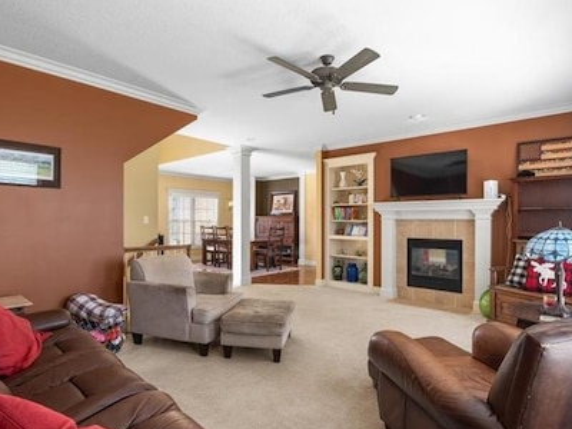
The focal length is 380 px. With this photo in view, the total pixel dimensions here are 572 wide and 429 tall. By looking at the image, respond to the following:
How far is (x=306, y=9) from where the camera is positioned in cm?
238

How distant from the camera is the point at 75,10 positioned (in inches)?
94.1

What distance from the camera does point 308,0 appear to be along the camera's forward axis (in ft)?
7.51

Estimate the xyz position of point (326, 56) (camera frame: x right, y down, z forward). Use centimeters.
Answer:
(30, -119, 292)

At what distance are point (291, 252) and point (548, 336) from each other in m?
8.46

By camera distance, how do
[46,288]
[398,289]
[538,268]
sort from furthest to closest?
[398,289]
[538,268]
[46,288]

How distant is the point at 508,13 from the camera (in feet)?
8.05

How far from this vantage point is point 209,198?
11.0m

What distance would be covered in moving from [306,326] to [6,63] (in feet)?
11.8

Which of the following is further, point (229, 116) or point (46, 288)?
point (229, 116)

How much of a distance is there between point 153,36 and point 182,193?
7747 mm

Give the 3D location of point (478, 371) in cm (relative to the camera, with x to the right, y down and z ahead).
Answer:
(98, 80, 195)

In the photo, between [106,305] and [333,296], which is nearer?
[106,305]

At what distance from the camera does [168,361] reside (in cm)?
307

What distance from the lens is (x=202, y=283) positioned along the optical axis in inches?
158

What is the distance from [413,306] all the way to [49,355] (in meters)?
4.41

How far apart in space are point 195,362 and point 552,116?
15.4ft

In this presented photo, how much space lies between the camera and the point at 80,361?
6.27ft

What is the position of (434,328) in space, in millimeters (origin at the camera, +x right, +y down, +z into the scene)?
(1611, 1247, 4182)

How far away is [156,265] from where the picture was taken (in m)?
3.68

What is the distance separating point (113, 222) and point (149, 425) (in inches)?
103

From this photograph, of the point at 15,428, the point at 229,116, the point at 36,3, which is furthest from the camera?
the point at 229,116

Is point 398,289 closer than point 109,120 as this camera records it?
No
